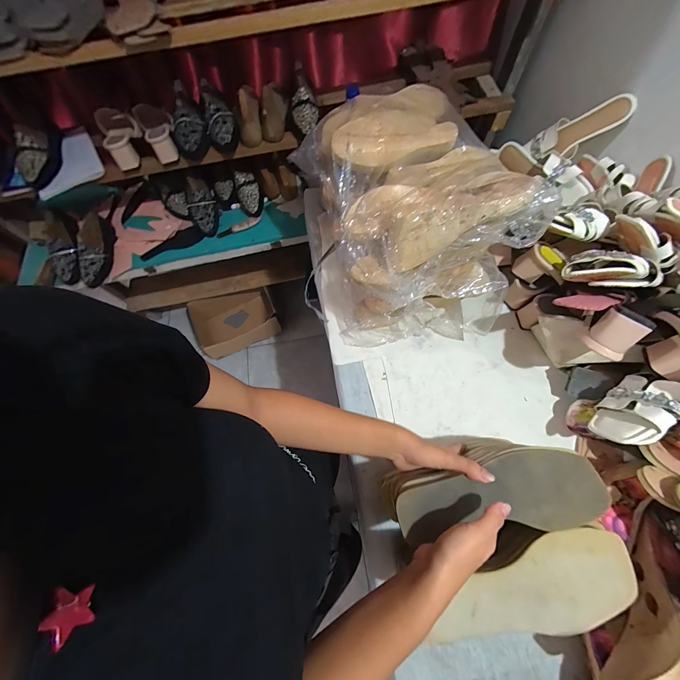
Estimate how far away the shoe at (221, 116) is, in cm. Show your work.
Edges: (205, 79), (222, 153)
Physical span parallel to the image plane ≈ 20.3 cm
Span in the image = √((222 − 205)² + (153 − 79)²) = 76 px
Focal length ≈ 290 px
Distance from the camera = focal length × physical span ÷ span in the image = 290 × 20.3 ÷ 76 = 77.5 cm
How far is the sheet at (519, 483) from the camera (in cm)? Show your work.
Edges: (396, 506), (605, 483)
Physical span parallel to the image plane ≈ 24.6 cm
Span in the image = √((605 − 396)² + (506 − 483)²) = 210 px
Distance from the camera = focal length × physical span ÷ span in the image = 290 × 24.6 ÷ 210 = 34.0 cm
